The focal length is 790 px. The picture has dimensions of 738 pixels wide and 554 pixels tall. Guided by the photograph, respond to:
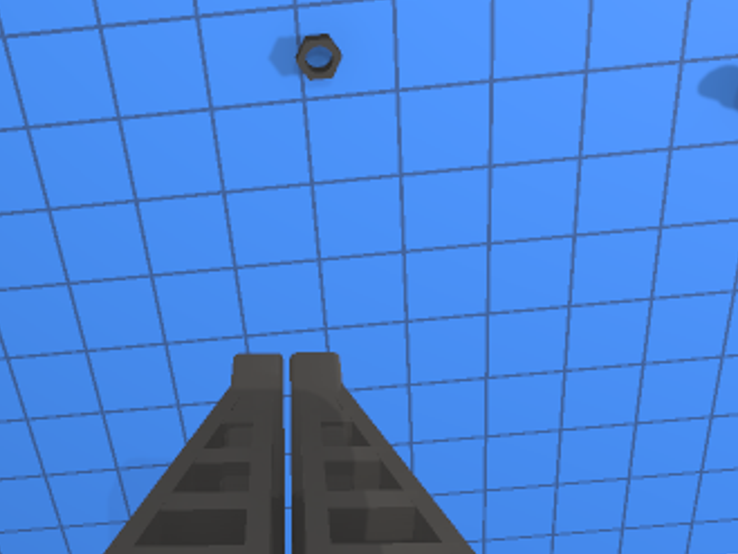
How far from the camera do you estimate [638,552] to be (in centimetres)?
49.1

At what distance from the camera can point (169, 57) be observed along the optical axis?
1.002 feet

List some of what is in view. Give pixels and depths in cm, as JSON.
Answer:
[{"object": "nut", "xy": [324, 70], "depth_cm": 30.9}]

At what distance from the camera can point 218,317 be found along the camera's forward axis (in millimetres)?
375

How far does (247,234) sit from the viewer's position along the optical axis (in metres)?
0.353

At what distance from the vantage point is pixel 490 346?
1.314ft

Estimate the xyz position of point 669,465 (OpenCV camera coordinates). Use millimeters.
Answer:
(158, 99, 455)

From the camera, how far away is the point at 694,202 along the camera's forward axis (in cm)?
36.9

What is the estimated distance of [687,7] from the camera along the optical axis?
320 millimetres

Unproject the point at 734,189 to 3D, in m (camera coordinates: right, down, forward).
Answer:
(0.160, -0.040, 0.367)

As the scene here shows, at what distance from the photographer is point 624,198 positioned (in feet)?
1.193
